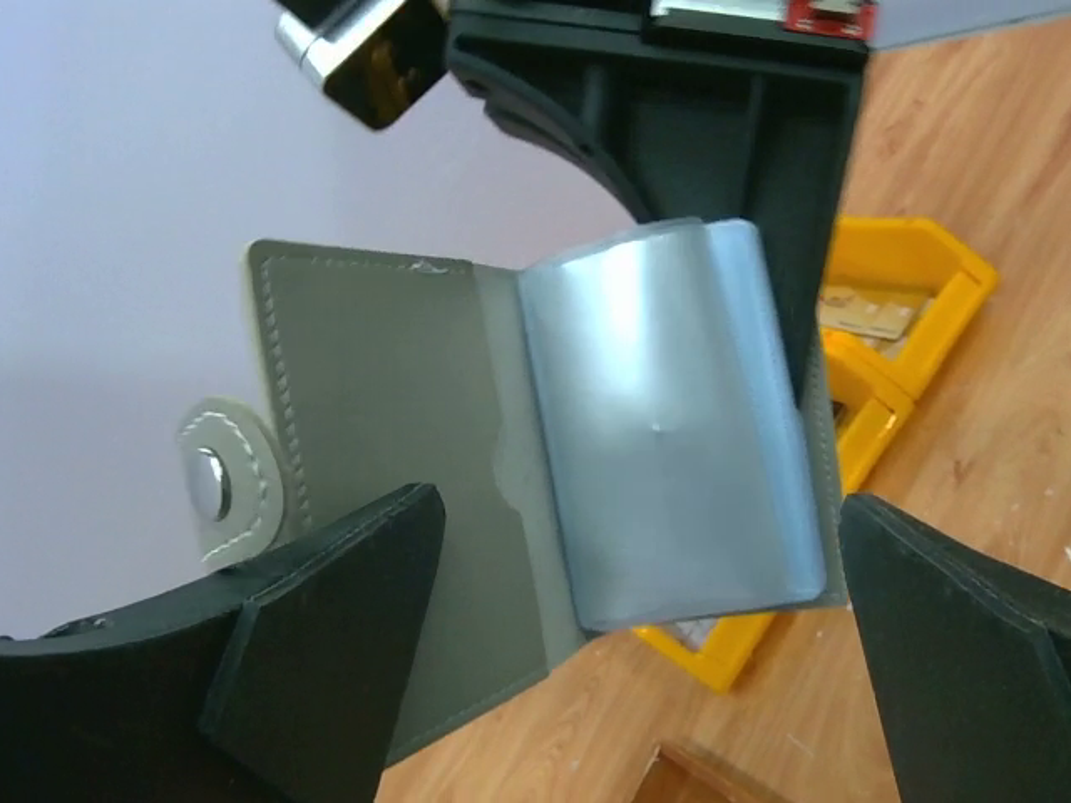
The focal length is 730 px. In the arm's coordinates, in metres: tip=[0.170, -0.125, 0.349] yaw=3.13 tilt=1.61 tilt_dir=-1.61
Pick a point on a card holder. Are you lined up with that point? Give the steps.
Card holder: at (395, 350)
Going straight down, the gripper lands at: (718, 573)
Offset right in the image ≈ -0.026 m
Offset up in the image ≈ 0.020 m
Image right, in the arm's axes = (cos(yaw), sin(yaw)) = (cos(3.13), sin(3.13)) = (-1.000, 0.012)
Image up, in the arm's axes = (-sin(yaw), cos(yaw)) = (-0.012, -1.000)
Move = offset right · image right + offset up · image up = -0.026 · (-1.000, 0.012) + 0.020 · (-0.012, -1.000) = (0.026, -0.020) m
New position = tip + move = (0.170, -0.125) + (0.026, -0.020) = (0.196, -0.145) m
Length of the move = √(0.026² + (-0.020)²) = 0.033 m
Lined up (within 0.02 m)? 0.033 ≥ 0.02, so no
